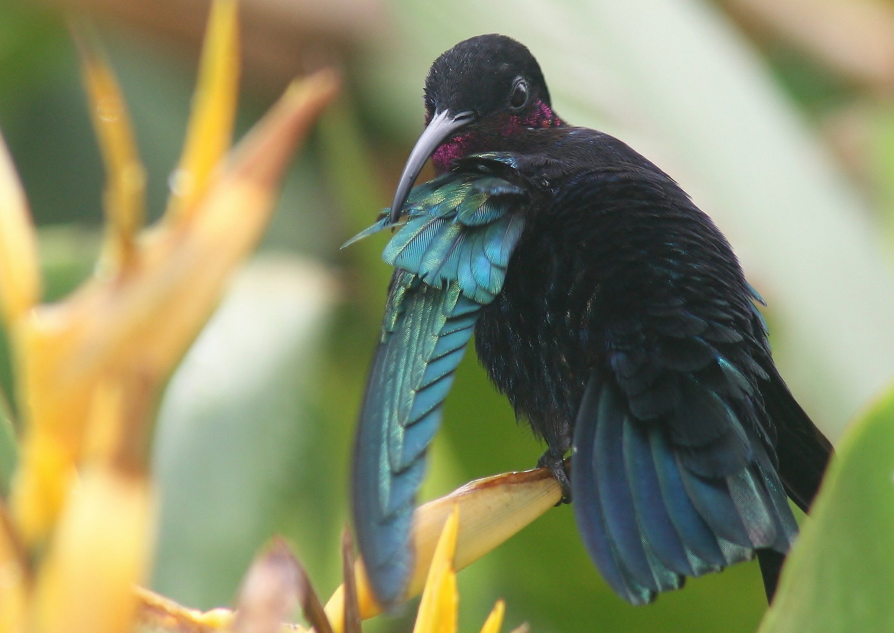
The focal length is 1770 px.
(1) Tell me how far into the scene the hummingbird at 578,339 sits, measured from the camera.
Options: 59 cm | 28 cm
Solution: 28 cm
